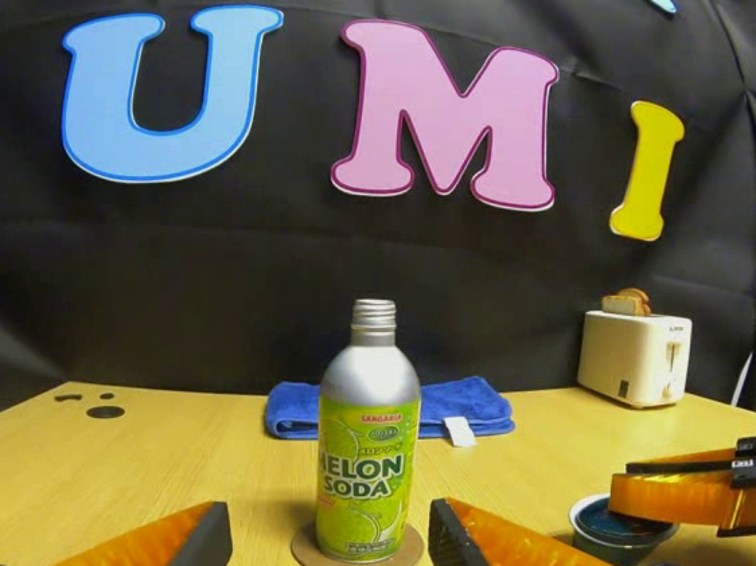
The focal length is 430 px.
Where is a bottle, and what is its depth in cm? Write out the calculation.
Position in the image: (369, 386)
Endpoints: (319, 428), (416, 433)
Span in the image = √((416 - 319)² + (433 - 428)²) = 97 px
Actual span ≈ 5.5 cm
Distance = focal length · actual span / span in the image = 430 · 5.5 / 97 = 24.4 cm
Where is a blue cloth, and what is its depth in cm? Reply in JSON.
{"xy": [466, 397], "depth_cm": 54.5}
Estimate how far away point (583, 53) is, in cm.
53.3
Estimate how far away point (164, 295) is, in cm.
55.1
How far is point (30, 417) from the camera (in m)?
0.424
